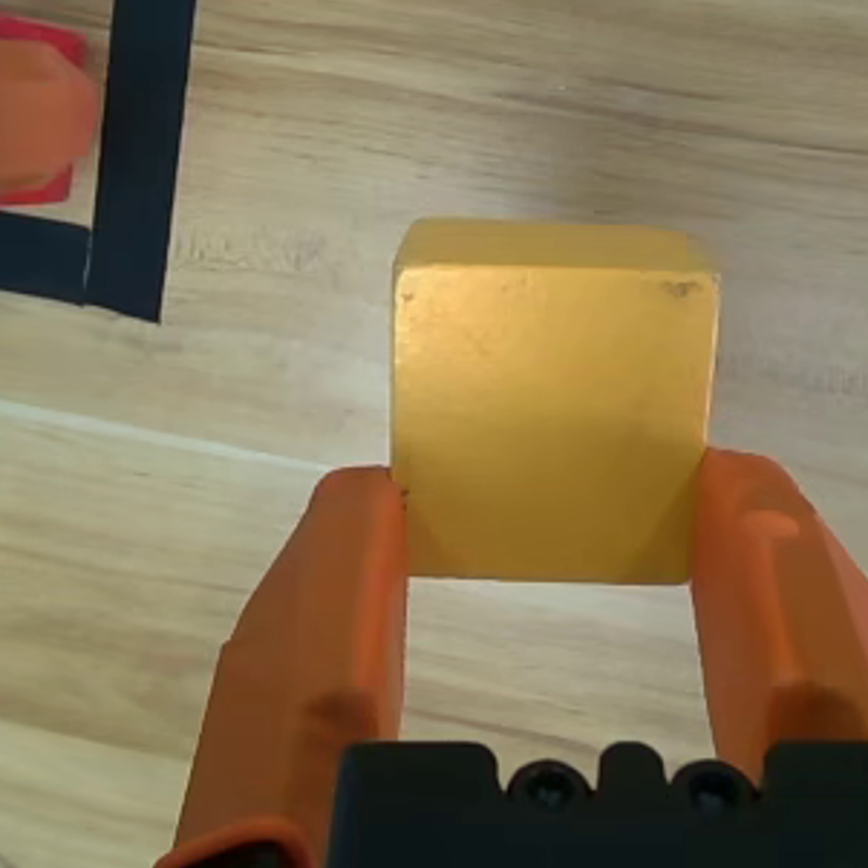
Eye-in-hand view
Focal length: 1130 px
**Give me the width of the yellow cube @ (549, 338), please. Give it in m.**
I'd estimate 0.040 m.

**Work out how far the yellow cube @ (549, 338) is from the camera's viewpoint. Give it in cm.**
It's 14.0 cm away.

